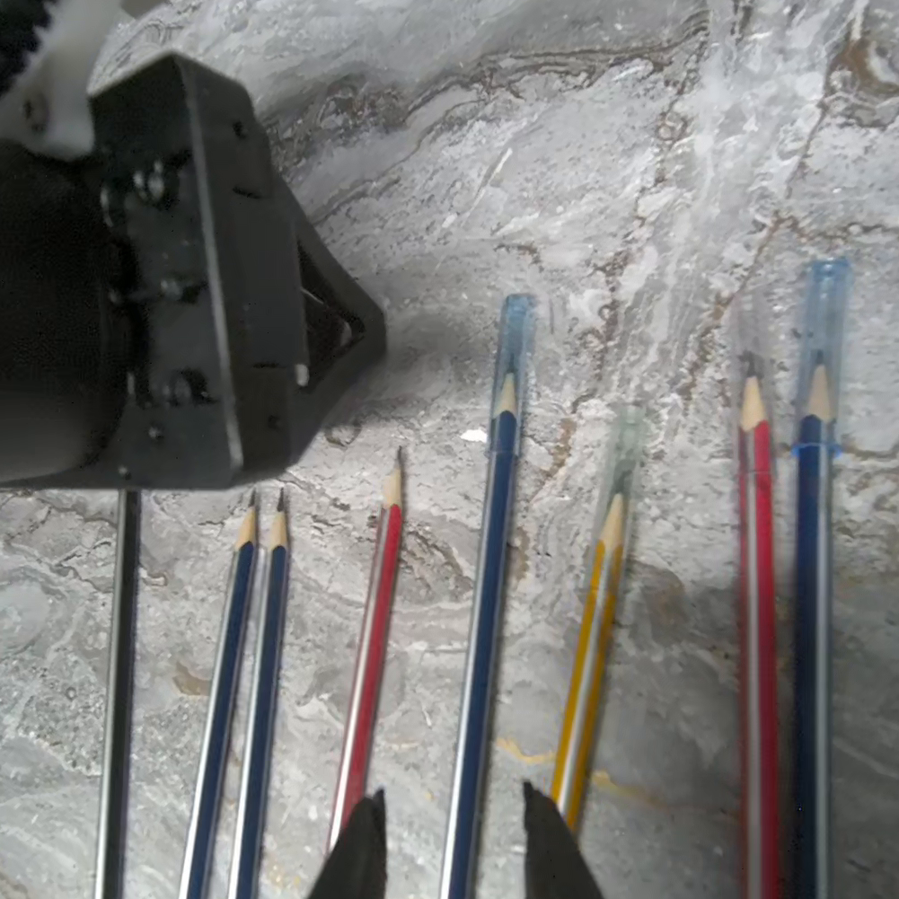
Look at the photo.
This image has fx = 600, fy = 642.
To line up with the striped pencils located at 813,616, the gripper must shift right.
In the gripper's forward direction, the gap from the tips to the striped pencils located at 813,616 measures 0.05 metres.
